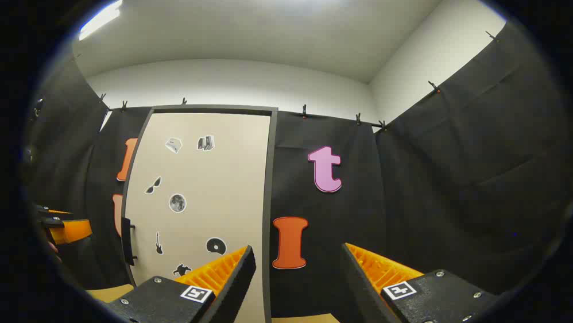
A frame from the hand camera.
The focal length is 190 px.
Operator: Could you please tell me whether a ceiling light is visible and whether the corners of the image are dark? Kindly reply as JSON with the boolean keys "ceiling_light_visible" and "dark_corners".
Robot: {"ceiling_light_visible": true, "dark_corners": true}
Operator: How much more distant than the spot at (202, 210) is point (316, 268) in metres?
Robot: 0.370 m
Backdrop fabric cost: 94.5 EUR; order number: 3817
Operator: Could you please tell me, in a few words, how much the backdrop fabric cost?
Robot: It cost 94.5 EUR.
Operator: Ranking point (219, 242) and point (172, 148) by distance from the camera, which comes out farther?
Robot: Point (172, 148)
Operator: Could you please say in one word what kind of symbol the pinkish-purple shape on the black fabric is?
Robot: Letter
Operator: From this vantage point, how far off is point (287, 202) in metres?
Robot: 0.855 m
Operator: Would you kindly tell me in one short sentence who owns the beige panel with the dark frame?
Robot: I'm sorry, but the photo can't show who owns it.
